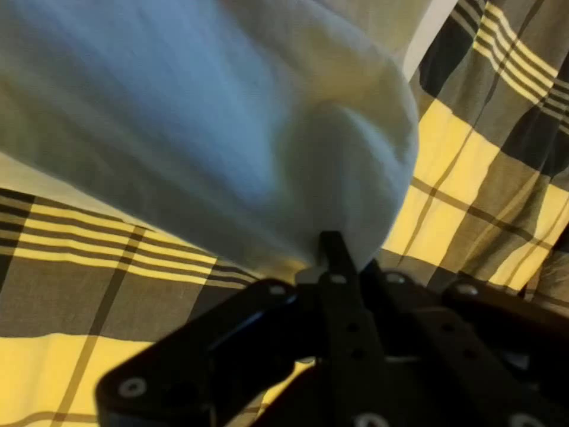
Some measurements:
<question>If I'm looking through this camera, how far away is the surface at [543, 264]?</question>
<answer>688mm.</answer>
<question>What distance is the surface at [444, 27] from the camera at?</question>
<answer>394mm.</answer>
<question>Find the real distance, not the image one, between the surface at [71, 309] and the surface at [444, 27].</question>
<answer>389mm.</answer>
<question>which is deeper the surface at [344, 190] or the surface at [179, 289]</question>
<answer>The surface at [179, 289].</answer>
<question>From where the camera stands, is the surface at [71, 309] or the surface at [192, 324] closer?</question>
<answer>The surface at [192, 324].</answer>
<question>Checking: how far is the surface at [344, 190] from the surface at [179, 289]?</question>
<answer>237mm.</answer>
